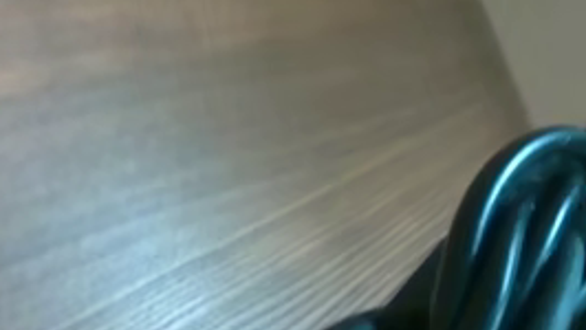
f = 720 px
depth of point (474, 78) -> 792 millimeters.
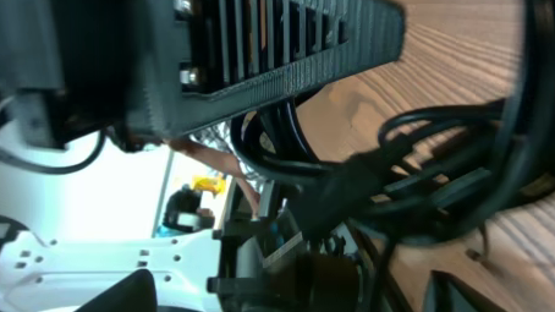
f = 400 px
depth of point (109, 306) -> 74 millimeters.
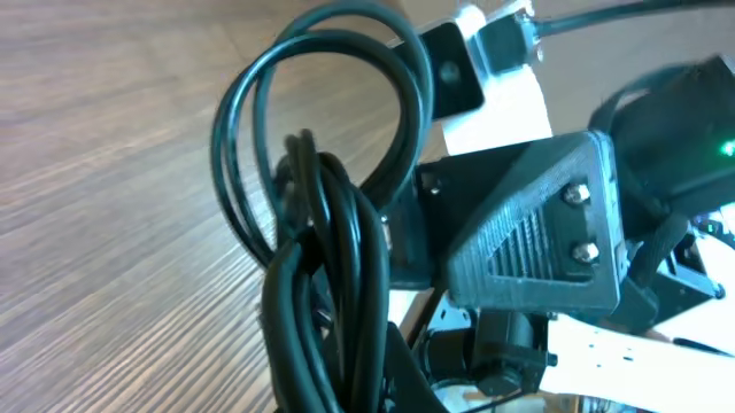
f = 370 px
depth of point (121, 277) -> 285 millimeters.
